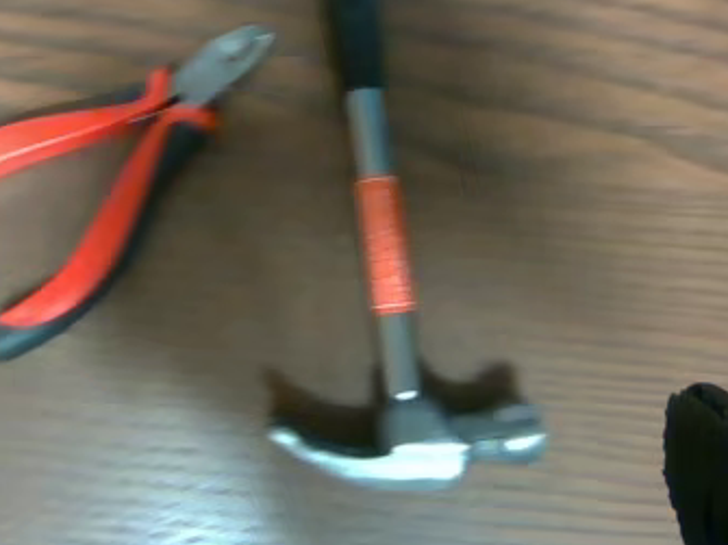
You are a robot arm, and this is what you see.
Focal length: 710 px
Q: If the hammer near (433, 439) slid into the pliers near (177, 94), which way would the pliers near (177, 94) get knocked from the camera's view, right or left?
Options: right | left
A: left
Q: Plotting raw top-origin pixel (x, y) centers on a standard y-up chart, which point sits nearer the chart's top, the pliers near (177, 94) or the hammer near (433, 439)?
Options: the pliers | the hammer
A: the hammer
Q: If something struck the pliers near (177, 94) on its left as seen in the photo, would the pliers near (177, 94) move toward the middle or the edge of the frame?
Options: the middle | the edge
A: the middle
